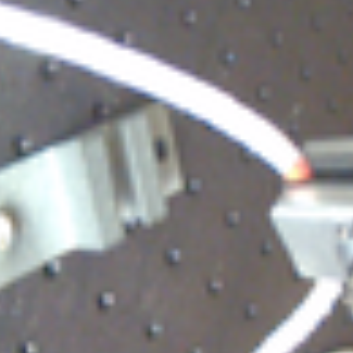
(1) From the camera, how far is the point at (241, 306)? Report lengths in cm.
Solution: 26.3 centimetres.
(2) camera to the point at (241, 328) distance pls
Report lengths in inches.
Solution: 10.3 inches.
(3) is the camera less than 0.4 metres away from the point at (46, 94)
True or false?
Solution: True.
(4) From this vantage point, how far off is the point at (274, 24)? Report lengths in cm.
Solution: 28.2 centimetres.
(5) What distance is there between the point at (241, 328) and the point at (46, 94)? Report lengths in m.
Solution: 0.121 metres.
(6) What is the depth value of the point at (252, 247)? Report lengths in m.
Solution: 0.267 metres.
